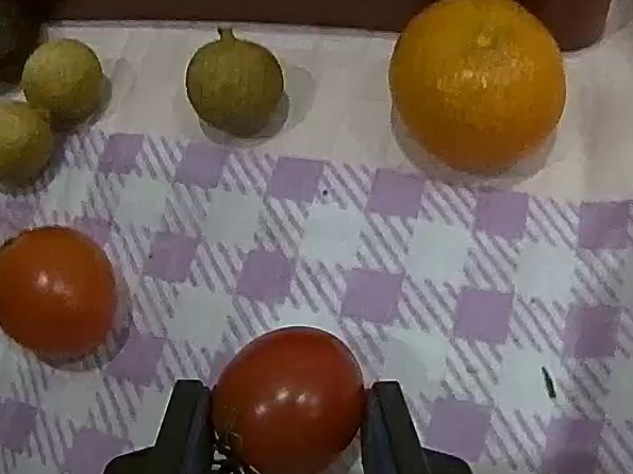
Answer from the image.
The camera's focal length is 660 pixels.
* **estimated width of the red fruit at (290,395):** 26 mm
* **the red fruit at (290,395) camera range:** 108 mm
